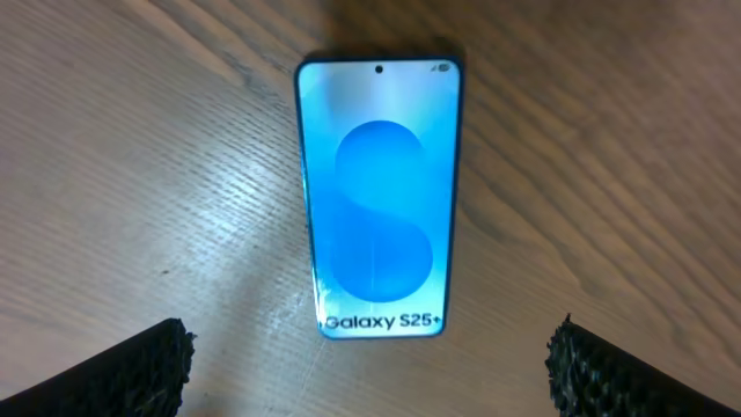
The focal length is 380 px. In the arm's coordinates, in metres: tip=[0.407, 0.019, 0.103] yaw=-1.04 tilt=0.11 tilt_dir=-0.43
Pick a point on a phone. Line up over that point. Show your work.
Phone: at (379, 105)
Going straight down, the gripper lands at: (354, 199)
Error right in the picture: about 0.011 m
Error up in the picture: about 0.046 m
Picture right, in the arm's axes = (cos(yaw), sin(yaw)) = (cos(-1.04), sin(-1.04)) = (0.506, -0.862)
Picture up, in the arm's axes = (-sin(yaw), cos(yaw)) = (0.862, 0.506)
Move = error right * picture right + error up * picture up = 0.011 * (0.506, -0.862) + 0.046 * (0.862, 0.506) = (0.045, 0.014) m
New position = tip + move = (0.407, 0.019) + (0.045, 0.014) = (0.452, 0.033) m
Distance to move = sqrt(0.045^2 + 0.014^2) = 0.047 m
Lined up before the move (within 0.02 m)? 0.047 >= 0.02, so no
